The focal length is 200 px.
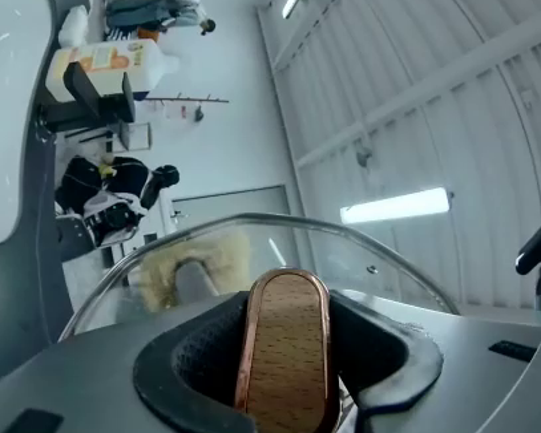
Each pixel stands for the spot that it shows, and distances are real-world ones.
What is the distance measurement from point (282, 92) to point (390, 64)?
2.057 meters

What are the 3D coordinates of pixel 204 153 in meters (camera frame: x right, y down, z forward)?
(-0.957, -0.884, 2.715)

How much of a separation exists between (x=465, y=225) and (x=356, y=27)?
2440 mm

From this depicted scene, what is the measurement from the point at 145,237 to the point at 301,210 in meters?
2.334

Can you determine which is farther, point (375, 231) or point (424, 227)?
point (375, 231)

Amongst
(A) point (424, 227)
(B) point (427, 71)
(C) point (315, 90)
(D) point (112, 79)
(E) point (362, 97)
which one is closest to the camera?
(D) point (112, 79)

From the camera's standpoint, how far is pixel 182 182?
2595 mm

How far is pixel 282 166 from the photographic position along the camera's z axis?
3.265 m

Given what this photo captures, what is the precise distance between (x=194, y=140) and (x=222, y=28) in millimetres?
2434

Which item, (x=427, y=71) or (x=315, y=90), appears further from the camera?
(x=315, y=90)

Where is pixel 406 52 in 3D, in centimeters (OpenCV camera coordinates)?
(127.7, -152.8, 128.8)

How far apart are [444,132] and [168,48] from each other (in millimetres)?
3919

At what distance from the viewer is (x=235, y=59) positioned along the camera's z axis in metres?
2.926

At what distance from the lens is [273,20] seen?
302.2 cm

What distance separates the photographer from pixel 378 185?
1.777 metres

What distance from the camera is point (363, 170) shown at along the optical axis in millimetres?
2208

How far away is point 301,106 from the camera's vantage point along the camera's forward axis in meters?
2.993

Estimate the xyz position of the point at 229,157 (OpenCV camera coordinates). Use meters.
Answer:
(-0.620, -0.871, 2.883)

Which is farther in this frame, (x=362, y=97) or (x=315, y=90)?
(x=315, y=90)

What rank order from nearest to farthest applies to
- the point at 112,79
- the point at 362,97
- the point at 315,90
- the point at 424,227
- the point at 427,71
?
the point at 112,79
the point at 427,71
the point at 424,227
the point at 362,97
the point at 315,90

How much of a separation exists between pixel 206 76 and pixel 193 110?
0.771 metres

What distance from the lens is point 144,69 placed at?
0.287 m

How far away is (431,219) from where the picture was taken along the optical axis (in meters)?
1.573
